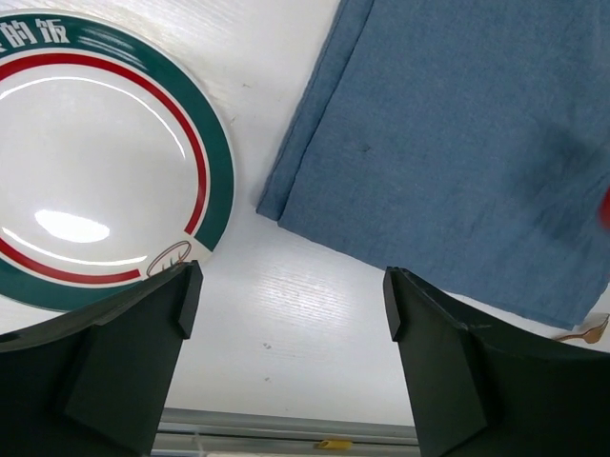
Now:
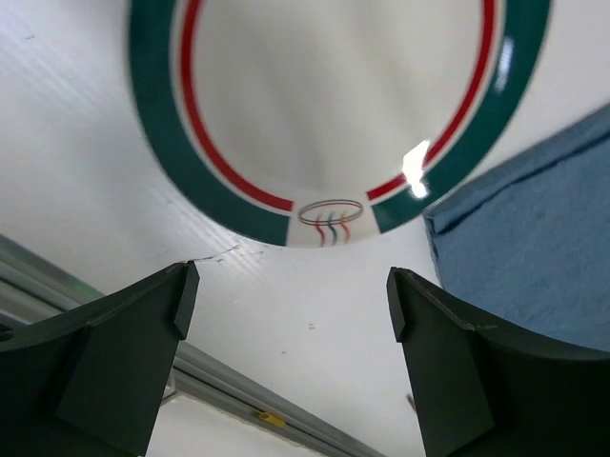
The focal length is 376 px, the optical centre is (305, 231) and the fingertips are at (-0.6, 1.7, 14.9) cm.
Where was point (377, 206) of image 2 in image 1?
[197, 234]
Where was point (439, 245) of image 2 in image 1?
[287, 227]
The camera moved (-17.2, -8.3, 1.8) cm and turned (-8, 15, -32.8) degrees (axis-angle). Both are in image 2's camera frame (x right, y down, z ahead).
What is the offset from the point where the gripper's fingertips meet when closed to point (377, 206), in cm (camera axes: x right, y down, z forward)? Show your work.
Same point in image 1: (197, 234)
Lens distortion: small
Corrected for the turn = (197, 234) rotated by (8, -15, 32.8) degrees = (115, 83)
Disparity in x = 115 - 377 = -262 px
Pixels from centre = 115 - 305 = -190 px
Depth = (focal length * move right - pixels from centre * move ahead) / disparity = (376 * (-17.2) - (-190) * 1.8) / (-262) = (-6467.2 - (-342)) / (-262) = -6125.2 / (-262) = 23.4 cm
Right of the camera = (x - centre x) * depth / focal length = (377 - 305) * 23.4 / 376 = 4.5 cm
Down from the camera = (y - centre y) * depth / focal length = (206 - 231) * 23.4 / 376 = -1.6 cm
Offset = (right, down, depth) - fingertips = (4.5, -1.6, 23.4) - (-0.6, 1.7, 14.9) = (5.1, -3.3, 8.5) cm
Is that point where the fingertips would close? no
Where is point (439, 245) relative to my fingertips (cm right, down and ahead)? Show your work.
Same point in image 1: (287, 227)
Lens distortion: small
Corrected for the turn = (287, 227) rotated by (8, -15, 32.8) degrees = (210, 137)
Disparity in x = 210 - 439 = -229 px
Pixels from centre = 210 - 305 = -95 px
Depth = (focal length * move right - pixels from centre * move ahead) / disparity = (376 * (-17.2) - (-95) * 1.8) / (-229) = (-6467.2 - (-171)) / (-229) = -6296.2 / (-229) = 27.5 cm
Right of the camera = (x - centre x) * depth / focal length = (439 - 305) * 27.5 / 376 = 9.8 cm
Down from the camera = (y - centre y) * depth / focal length = (245 - 231) * 27.5 / 376 = 1.0 cm
Offset = (right, down, depth) - fingertips = (9.8, 1.0, 27.5) - (-0.6, 1.7, 14.9) = (10.4, -0.7, 12.6) cm
Is that point where the fingertips would close? no
